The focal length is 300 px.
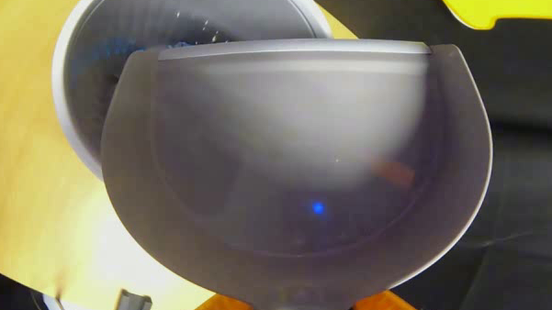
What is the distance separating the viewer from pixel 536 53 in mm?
240

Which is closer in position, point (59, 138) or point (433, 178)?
point (433, 178)

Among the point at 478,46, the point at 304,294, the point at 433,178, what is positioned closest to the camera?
the point at 304,294

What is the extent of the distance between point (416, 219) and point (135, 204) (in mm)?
143

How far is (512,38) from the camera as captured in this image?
0.831 ft

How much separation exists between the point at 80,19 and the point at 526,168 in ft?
2.031

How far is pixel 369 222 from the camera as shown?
150mm

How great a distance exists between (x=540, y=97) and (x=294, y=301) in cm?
45.9

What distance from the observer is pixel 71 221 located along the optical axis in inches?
13.45

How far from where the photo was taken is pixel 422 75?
0.154 m

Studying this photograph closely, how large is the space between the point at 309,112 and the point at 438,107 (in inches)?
3.09

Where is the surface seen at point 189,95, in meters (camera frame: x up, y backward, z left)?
(0.039, -0.164, 0.051)

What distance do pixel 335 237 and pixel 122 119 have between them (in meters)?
0.136

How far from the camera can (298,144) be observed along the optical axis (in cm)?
16.1

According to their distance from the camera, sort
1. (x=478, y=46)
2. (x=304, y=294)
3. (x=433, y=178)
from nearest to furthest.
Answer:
(x=304, y=294) → (x=433, y=178) → (x=478, y=46)

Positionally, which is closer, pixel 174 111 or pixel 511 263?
pixel 174 111

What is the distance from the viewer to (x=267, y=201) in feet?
0.519

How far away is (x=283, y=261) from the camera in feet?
0.468

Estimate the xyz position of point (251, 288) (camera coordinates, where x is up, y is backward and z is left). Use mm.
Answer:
(-67, -117, 12)

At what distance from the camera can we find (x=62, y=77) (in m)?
0.153

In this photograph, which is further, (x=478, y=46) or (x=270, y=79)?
(x=478, y=46)

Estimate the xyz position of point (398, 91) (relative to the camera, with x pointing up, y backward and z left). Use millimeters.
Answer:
(42, -156, -70)

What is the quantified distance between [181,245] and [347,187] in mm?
94
